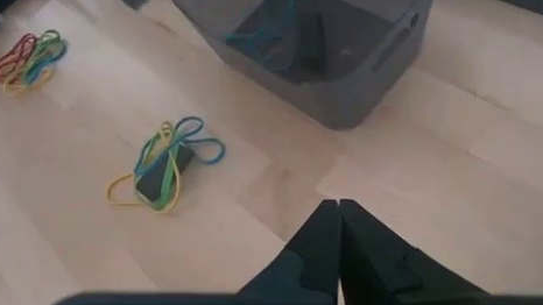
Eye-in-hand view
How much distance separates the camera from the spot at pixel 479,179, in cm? Looks like 26.9 cm.
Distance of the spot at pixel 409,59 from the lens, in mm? I'd say 316 mm.
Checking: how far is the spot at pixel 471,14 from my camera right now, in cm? Approximately 33.3 cm.
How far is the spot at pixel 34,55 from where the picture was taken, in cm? That's 48.9 cm.
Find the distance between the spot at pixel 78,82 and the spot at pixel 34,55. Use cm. ~9.2 cm
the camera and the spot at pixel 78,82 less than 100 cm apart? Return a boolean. true
